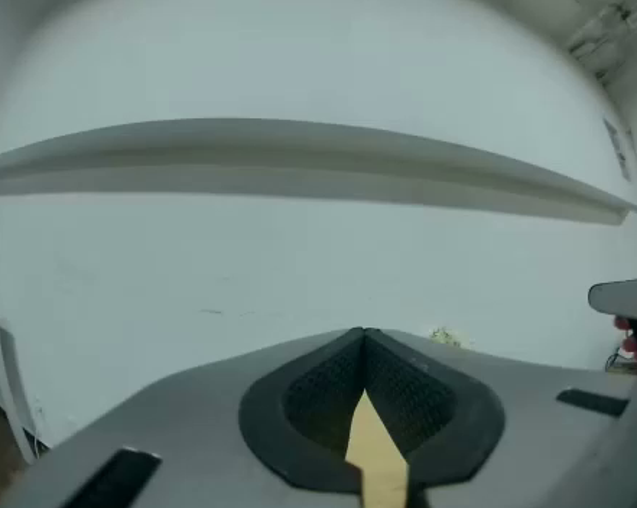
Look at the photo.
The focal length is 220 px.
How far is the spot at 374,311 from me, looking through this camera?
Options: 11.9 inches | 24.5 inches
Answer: 24.5 inches
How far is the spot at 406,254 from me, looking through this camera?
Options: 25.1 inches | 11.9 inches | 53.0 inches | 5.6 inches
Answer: 25.1 inches
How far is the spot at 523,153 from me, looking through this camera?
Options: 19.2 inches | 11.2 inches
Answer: 19.2 inches
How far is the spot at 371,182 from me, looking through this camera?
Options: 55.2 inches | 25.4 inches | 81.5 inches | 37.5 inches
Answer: 25.4 inches
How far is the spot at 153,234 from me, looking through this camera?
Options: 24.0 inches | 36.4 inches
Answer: 24.0 inches
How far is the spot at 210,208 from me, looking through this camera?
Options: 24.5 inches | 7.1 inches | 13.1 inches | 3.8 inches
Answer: 24.5 inches
